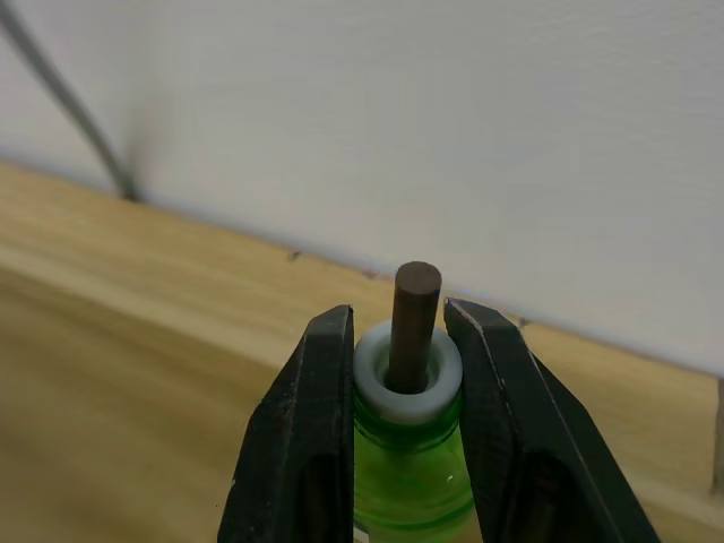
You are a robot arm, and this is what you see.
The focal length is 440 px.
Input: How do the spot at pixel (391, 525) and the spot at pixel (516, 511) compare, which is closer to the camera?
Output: Pretty sure it's the spot at pixel (516, 511).
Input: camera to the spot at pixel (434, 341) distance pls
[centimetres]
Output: About 8.5 cm from the camera.
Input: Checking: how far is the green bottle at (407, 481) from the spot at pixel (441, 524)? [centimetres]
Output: It's about 1.8 cm.
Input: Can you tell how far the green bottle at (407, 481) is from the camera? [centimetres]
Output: Roughly 8.8 cm.
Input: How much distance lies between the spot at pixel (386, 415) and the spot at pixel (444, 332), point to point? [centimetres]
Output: They're about 1.9 cm apart.
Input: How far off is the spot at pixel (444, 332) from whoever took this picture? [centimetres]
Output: Roughly 8.6 cm from the viewpoint.
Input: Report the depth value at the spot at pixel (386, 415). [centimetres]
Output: 7.9 cm or so.
